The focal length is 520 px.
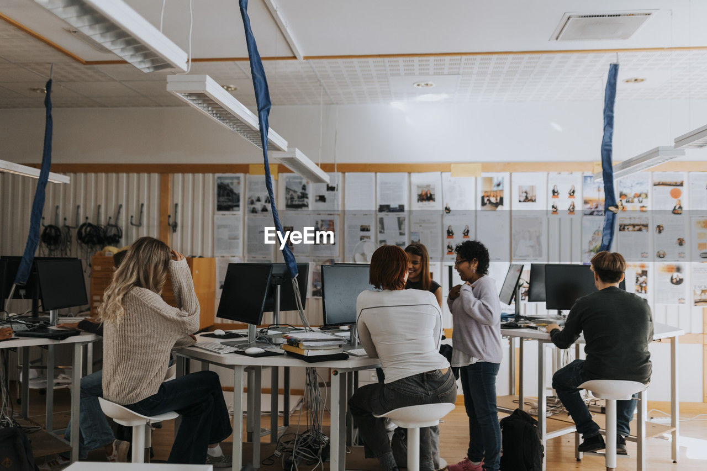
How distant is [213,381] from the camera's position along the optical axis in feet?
10.0

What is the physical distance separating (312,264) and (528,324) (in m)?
2.47

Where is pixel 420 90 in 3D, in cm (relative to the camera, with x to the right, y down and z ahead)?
(67, -144, 518)

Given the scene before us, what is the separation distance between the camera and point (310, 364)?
9.44 feet

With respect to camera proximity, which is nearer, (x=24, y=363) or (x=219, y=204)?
(x=24, y=363)

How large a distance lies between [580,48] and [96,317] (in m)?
4.21

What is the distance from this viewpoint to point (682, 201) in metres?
5.38

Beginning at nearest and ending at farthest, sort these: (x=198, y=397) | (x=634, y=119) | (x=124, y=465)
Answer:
(x=124, y=465) < (x=198, y=397) < (x=634, y=119)

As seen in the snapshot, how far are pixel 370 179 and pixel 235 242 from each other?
5.40ft

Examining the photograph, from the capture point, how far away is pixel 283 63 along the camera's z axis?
14.8 feet

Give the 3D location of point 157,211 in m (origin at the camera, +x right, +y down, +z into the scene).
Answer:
(-2.21, -0.27, 5.86)

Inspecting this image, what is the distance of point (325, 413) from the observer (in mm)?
4820

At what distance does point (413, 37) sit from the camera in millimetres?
3922

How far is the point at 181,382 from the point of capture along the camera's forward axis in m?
2.93

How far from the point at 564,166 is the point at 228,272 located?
376 cm

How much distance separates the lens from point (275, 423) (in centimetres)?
396

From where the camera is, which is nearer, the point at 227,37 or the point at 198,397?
the point at 198,397

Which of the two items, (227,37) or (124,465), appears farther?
(227,37)

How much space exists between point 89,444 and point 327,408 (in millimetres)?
2078

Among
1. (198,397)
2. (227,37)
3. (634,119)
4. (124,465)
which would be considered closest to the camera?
(124,465)

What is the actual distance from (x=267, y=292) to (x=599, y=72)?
3510 mm

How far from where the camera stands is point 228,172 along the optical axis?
5.78 m

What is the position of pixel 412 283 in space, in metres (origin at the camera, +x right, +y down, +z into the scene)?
(0.42, 0.34, 3.72)
